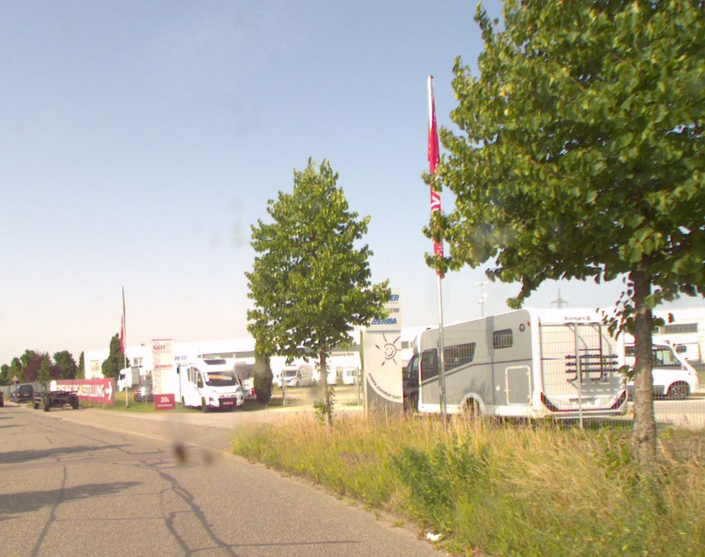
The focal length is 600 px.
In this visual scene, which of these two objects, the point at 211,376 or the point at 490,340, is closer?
the point at 490,340

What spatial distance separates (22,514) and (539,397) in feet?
36.6

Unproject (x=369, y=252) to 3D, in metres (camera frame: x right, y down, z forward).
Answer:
(0.21, -0.44, 11.87)

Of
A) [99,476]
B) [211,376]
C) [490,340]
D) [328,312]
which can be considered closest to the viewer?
[99,476]

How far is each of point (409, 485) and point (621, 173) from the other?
3248 millimetres

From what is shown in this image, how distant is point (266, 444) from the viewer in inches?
449

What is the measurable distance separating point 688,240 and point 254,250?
306 inches

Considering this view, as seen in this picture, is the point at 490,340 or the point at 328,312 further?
the point at 490,340

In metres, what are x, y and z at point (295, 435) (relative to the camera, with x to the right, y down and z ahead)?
(-1.08, 2.94, 11.33)

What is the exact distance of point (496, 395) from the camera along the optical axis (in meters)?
15.5

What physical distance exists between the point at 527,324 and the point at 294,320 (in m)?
5.93

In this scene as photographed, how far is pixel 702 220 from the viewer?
5813 mm

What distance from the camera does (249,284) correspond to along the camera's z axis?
12388mm

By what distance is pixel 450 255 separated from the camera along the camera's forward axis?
531cm

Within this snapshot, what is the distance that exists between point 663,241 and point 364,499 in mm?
3951

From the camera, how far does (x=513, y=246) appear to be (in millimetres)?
5056

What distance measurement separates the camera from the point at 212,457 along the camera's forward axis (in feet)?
39.5

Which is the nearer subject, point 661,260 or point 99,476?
point 661,260

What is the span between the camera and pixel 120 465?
10788mm

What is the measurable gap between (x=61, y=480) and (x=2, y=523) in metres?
3.06

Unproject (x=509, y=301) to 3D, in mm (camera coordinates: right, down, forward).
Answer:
(1223, 227, 5520)

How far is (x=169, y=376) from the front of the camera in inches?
1264

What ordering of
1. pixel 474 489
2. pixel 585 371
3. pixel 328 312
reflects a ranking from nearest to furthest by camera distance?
1. pixel 474 489
2. pixel 328 312
3. pixel 585 371
